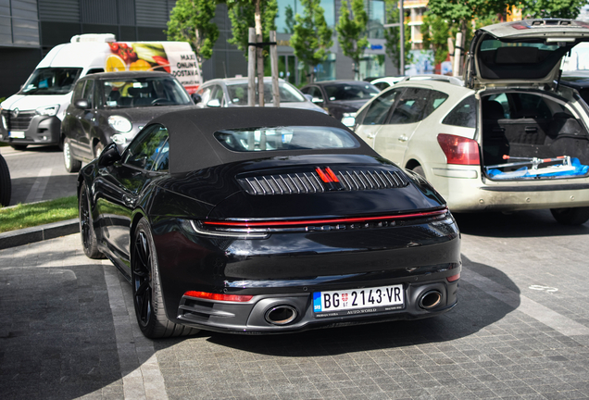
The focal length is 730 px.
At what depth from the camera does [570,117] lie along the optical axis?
828cm

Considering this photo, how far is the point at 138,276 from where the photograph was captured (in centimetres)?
483

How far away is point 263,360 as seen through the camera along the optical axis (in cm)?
426

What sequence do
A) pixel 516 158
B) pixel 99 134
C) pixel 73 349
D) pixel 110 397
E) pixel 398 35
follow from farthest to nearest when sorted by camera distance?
pixel 398 35 > pixel 99 134 > pixel 516 158 > pixel 73 349 > pixel 110 397

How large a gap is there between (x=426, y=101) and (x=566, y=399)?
529 cm

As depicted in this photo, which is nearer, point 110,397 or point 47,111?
point 110,397

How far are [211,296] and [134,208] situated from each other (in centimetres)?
119

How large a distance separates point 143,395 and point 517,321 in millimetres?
2607

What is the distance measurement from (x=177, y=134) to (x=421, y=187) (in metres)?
1.73

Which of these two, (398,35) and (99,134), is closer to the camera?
(99,134)

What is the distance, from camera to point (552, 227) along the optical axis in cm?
845

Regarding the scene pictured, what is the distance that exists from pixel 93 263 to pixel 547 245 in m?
4.52

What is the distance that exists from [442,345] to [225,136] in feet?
6.42

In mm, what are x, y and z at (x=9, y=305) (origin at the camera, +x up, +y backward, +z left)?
(-778, -5383, 2108)

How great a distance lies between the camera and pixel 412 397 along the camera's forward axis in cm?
369

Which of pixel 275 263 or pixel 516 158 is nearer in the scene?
pixel 275 263

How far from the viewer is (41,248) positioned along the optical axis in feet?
24.4

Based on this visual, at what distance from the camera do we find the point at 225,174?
4.33 m

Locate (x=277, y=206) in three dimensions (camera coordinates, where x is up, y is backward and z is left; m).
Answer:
(-0.04, -3.97, 0.09)

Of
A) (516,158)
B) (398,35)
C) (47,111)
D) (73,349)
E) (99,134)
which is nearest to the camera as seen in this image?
(73,349)

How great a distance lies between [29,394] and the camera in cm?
378

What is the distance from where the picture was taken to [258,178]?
4.23 meters

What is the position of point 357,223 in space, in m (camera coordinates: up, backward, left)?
(-0.13, -4.02, -0.35)
